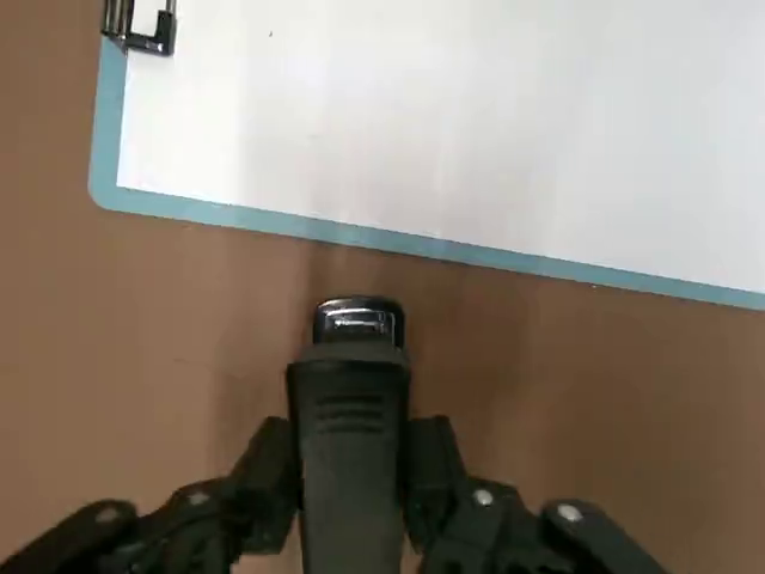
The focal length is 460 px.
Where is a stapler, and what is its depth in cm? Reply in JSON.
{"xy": [348, 419], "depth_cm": 11.5}
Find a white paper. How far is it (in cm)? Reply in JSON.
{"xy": [478, 120], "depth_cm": 19.6}
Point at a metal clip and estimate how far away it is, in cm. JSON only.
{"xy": [147, 41], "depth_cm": 17.8}
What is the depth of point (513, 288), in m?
0.205
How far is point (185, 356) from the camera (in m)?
0.200
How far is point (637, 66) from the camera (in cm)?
19.7
